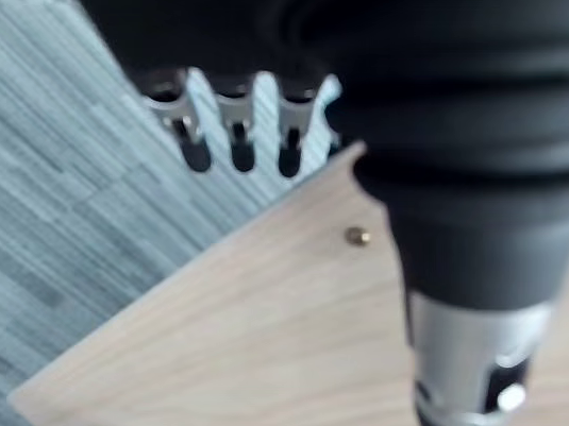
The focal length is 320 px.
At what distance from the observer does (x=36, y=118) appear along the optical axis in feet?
2.449

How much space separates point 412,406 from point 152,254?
74.0 cm

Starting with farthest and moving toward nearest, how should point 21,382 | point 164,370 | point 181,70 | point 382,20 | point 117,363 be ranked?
point 21,382 > point 117,363 > point 164,370 > point 181,70 > point 382,20

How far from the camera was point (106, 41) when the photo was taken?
7.4 cm

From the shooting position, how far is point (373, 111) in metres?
0.050

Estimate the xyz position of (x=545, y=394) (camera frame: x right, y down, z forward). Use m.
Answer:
(0.086, 0.060, 0.101)

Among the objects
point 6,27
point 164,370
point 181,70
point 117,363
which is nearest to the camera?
point 181,70

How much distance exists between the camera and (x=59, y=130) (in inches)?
30.31

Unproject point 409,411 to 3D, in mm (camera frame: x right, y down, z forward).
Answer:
(53, 83, 129)

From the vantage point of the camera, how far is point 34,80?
2.603 ft

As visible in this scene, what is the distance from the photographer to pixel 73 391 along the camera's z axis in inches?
12.47

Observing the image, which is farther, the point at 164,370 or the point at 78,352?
the point at 78,352

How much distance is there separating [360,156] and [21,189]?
79.3 centimetres

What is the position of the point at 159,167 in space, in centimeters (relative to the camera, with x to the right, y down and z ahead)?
(-35.1, -12.8, 91.9)

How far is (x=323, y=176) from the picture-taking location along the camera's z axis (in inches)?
4.25

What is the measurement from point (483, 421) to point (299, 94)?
151 millimetres

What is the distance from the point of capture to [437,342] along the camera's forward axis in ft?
0.199

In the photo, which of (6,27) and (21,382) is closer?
(21,382)

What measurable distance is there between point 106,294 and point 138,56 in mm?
698

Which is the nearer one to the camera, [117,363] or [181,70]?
[181,70]

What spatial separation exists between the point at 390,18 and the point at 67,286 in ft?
2.401

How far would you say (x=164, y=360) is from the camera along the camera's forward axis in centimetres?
20.8
